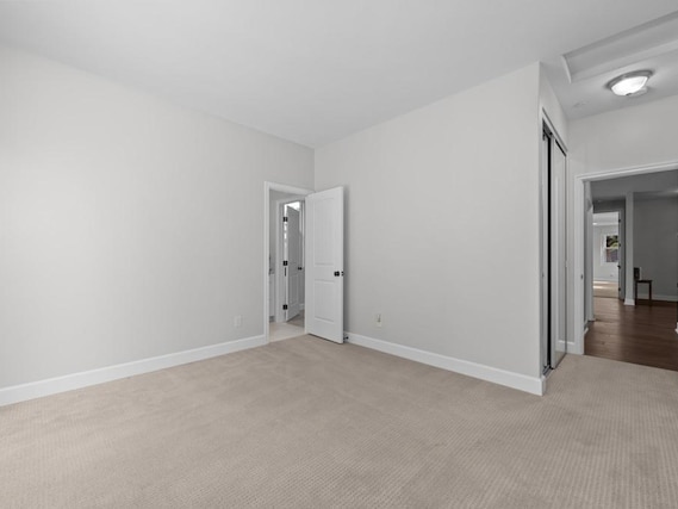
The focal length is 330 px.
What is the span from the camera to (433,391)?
9.13 ft

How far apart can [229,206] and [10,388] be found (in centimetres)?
245

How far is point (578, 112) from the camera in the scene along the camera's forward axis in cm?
380

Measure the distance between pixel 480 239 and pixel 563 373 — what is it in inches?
60.6

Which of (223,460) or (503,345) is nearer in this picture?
(223,460)

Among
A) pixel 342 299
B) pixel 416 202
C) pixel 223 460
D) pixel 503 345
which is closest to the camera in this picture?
pixel 223 460

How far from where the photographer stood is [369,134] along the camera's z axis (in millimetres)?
4129

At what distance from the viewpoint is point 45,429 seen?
81.0 inches

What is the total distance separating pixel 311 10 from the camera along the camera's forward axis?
83.7 inches

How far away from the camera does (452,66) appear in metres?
2.82

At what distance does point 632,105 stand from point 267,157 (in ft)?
13.5

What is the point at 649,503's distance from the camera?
1.57m

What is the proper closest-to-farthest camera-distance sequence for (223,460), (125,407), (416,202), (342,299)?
1. (223,460)
2. (125,407)
3. (416,202)
4. (342,299)

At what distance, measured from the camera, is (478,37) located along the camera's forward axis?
245 centimetres

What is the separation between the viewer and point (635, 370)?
132 inches

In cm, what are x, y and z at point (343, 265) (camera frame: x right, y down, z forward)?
(6, 15, 439)

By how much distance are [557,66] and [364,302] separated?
301 centimetres

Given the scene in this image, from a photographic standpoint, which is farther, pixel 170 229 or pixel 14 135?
pixel 170 229

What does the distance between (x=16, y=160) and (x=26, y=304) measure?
1.13 m

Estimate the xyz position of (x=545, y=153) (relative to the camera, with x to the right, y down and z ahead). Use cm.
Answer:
(196, -97, 321)

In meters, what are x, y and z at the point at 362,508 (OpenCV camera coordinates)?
(0.11, 1.15, 1.48)

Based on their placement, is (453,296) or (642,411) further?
(453,296)

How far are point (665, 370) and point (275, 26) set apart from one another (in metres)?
4.67
